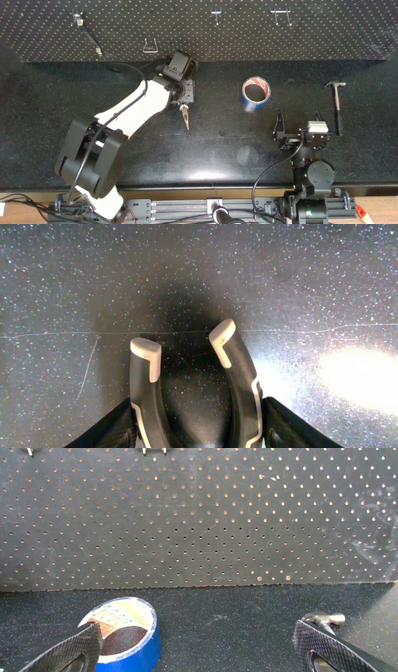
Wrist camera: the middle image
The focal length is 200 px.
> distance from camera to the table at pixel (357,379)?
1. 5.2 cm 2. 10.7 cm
2. 10.7 cm
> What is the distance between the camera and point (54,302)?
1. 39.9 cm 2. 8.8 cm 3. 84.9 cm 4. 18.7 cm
2. 8.8 cm
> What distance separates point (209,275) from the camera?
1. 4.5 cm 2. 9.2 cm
2. 9.2 cm
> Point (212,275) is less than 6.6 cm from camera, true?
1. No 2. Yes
1. No
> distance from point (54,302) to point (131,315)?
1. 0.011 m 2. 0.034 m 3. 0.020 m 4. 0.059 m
2. 0.034 m
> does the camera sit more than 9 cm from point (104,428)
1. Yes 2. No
2. No
